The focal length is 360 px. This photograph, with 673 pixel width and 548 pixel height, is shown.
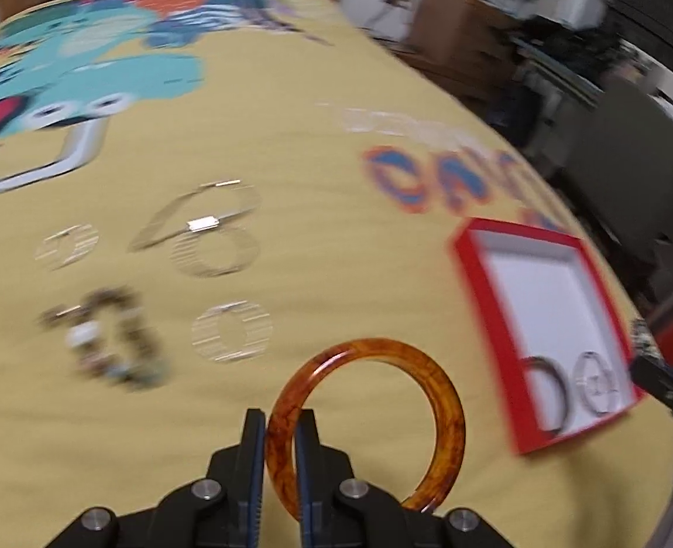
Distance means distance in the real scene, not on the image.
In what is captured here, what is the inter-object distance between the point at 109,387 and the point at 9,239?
0.584 ft

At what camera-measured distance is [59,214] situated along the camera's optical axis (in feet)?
0.788

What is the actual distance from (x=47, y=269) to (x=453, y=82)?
1875 millimetres

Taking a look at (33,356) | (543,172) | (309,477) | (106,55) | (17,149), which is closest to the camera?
(309,477)

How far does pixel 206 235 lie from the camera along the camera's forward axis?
26.4 centimetres

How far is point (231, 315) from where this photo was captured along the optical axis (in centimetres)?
22.8

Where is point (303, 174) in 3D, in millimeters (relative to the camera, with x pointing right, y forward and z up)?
(-30, 345, 98)

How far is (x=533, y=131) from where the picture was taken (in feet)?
5.353

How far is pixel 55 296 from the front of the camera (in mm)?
196

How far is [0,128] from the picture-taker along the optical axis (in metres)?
0.304

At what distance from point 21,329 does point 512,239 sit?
1.467ft

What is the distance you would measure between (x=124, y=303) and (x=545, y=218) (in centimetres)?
52.9

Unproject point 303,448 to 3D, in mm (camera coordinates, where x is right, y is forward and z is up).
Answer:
(-8, 86, -46)

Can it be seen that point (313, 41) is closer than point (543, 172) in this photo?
Yes

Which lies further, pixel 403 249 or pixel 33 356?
pixel 403 249

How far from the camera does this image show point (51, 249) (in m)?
0.217

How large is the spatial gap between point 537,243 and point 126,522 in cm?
42.9

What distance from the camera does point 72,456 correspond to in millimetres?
142

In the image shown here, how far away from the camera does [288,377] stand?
0.214 m

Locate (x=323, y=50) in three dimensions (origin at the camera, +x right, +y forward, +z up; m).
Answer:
(-0.008, 0.765, 0.552)

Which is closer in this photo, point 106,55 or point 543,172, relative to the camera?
point 106,55

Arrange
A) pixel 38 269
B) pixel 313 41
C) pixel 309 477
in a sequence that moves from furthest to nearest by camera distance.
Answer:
pixel 313 41
pixel 38 269
pixel 309 477

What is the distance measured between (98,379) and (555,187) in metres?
1.334
